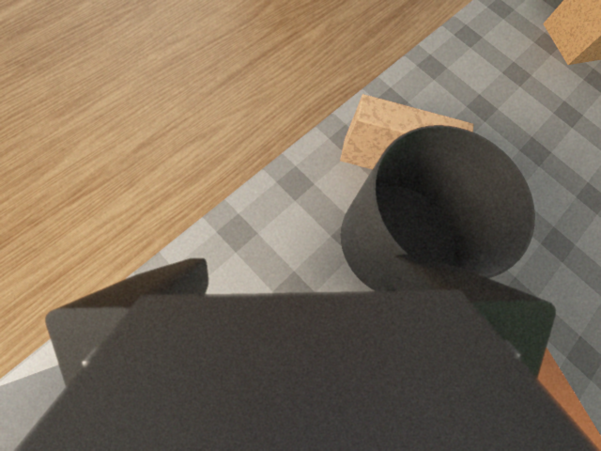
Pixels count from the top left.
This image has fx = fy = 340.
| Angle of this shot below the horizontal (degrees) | 71 |
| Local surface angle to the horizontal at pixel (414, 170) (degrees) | 90 |
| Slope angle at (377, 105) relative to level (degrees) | 0 |
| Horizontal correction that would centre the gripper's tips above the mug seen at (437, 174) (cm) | 7.6 |
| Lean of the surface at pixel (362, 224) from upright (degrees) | 0 |
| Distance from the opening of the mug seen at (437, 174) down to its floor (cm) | 6.6 |
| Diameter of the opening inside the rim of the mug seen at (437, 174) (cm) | 7.3 |
